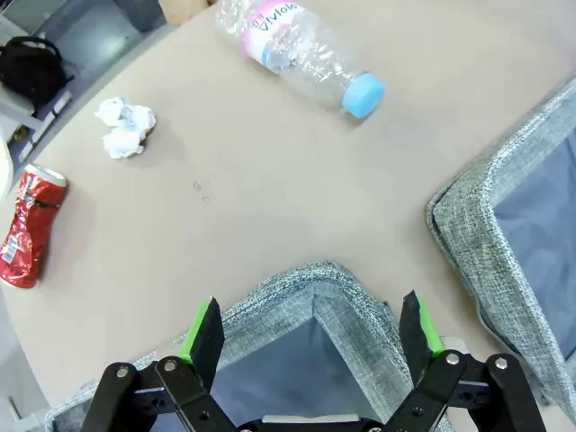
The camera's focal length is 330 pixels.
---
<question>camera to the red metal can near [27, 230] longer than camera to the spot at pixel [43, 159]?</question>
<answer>No.</answer>
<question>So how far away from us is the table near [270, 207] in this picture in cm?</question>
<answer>25.1 centimetres.</answer>
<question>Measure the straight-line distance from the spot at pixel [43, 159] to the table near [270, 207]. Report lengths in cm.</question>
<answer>29.2 centimetres.</answer>
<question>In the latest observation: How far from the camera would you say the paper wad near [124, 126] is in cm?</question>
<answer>25.6 centimetres.</answer>
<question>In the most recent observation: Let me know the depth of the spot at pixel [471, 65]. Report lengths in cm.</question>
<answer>23.5 centimetres.</answer>
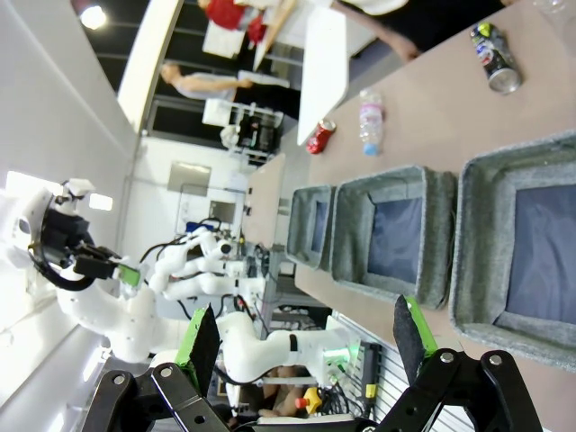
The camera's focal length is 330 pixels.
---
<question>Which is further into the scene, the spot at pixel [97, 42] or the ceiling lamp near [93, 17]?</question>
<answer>The spot at pixel [97, 42].</answer>
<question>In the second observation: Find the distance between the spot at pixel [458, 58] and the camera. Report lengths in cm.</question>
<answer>48.8 centimetres.</answer>
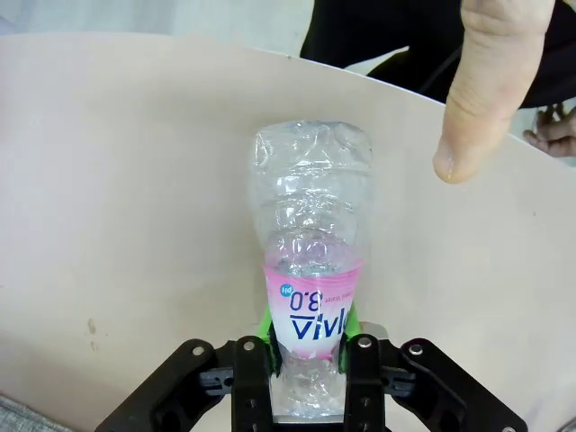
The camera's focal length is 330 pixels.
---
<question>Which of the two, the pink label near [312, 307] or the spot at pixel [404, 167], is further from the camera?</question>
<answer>The spot at pixel [404, 167].</answer>
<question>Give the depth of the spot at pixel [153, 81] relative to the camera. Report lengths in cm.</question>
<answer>14.9 centimetres.</answer>
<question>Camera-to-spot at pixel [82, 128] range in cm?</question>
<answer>14.7 centimetres.</answer>
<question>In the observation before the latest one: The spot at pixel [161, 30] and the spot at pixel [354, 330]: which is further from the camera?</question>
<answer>The spot at pixel [161, 30].</answer>
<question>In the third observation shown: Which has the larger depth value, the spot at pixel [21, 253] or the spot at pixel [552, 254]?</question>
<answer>The spot at pixel [552, 254].</answer>
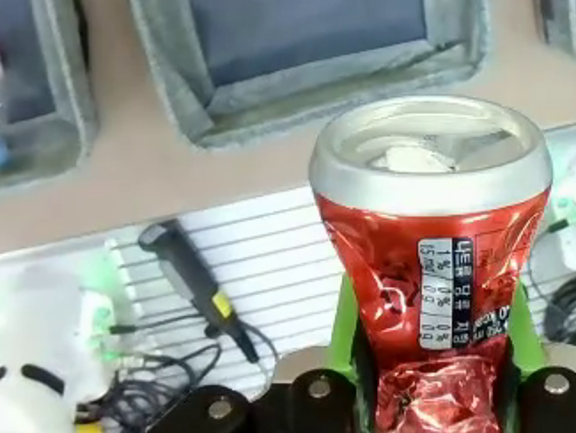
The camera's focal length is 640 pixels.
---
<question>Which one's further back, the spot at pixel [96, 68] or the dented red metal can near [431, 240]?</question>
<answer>The spot at pixel [96, 68].</answer>
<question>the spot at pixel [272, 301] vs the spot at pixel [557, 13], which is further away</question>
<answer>The spot at pixel [272, 301].</answer>
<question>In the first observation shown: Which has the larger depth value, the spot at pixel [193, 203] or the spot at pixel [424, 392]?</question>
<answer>The spot at pixel [193, 203].</answer>
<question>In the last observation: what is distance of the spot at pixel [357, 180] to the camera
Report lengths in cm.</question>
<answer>11.5 centimetres.</answer>
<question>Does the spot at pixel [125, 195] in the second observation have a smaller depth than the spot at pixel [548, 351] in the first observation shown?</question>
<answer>No.</answer>
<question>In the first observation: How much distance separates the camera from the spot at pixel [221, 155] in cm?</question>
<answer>26.2 centimetres.</answer>
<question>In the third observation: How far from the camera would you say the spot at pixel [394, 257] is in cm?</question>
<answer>17.7 centimetres.</answer>
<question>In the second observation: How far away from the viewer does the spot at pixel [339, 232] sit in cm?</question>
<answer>71.8 centimetres.</answer>
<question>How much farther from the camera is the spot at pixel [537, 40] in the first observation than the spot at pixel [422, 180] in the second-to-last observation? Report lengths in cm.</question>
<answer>5.1 centimetres.</answer>
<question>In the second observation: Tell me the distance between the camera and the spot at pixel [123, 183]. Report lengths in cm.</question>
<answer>535.4 centimetres.</answer>
